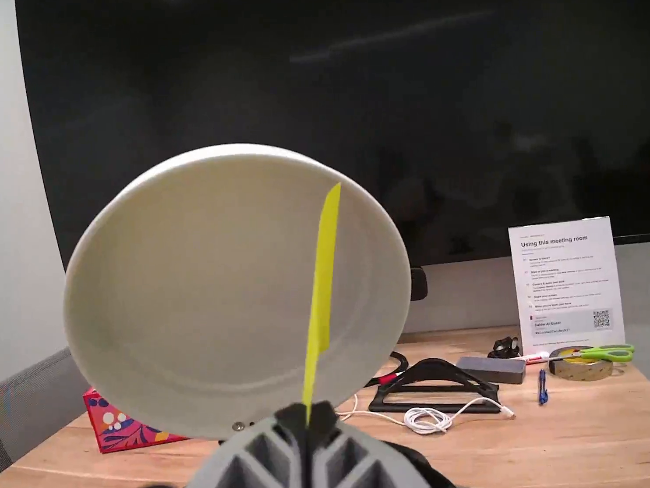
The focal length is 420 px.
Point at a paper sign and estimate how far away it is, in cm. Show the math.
Location: (566, 279)
Endpoints: (516, 291), (618, 279)
Size in pixels = √((618 − 516)² + (291 − 279)²) = 103 px
Real size ≈ 21.5 cm
Distance from the camera = focal length × real size / size in pixels = 420 × 21.5 / 103 = 87.7 cm
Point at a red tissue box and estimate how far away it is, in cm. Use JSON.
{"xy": [119, 432], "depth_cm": 74.8}
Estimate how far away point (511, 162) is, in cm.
86.6
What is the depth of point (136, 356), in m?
0.235
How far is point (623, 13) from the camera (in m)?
0.723
